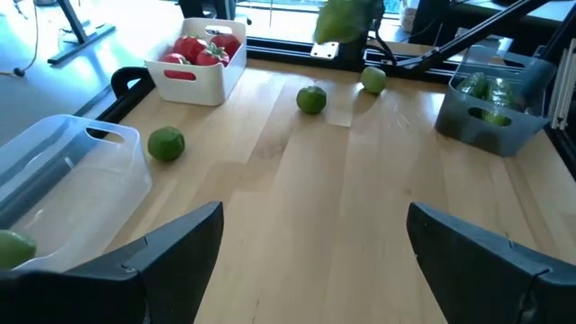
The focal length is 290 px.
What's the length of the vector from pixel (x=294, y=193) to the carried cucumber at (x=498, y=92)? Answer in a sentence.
The segment joining pixel (x=294, y=193) and the carried cucumber at (x=498, y=92) has a length of 399 millimeters.
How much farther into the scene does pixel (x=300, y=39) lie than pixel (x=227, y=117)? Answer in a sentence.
The depth gap between pixel (x=227, y=117) and the farther pixel (x=300, y=39) is 182 millimeters.
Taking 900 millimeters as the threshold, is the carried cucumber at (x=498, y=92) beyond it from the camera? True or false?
False
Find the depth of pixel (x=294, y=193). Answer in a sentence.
The depth at pixel (x=294, y=193) is 396 millimeters.
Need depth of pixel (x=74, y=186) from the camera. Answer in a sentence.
The depth of pixel (x=74, y=186) is 393 millimeters.
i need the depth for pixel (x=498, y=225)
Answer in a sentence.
The distance from the camera to pixel (x=498, y=225) is 367 millimeters.
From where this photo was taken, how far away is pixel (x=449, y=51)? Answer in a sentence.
Seen from the camera, pixel (x=449, y=51) lies at a depth of 553 millimeters.
